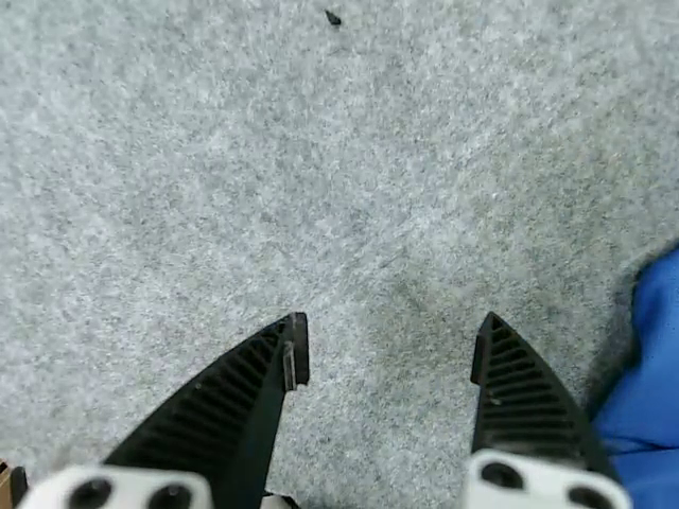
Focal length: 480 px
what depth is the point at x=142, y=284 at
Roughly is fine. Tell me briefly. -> Around 19 centimeters.
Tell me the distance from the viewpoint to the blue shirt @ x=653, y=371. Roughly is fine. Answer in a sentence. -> The depth is 18 centimeters.
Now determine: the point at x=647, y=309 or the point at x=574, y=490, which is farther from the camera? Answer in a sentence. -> That would be the point at x=647, y=309.
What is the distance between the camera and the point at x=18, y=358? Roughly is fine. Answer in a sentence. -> It's about 19 centimeters away.
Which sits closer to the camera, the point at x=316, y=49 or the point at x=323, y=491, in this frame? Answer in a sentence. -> The point at x=316, y=49 is the nearer one.
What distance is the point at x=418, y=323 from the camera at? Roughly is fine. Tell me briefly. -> Close to 19 centimeters.
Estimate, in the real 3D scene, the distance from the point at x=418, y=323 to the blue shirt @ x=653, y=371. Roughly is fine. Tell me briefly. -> approx 9 centimeters
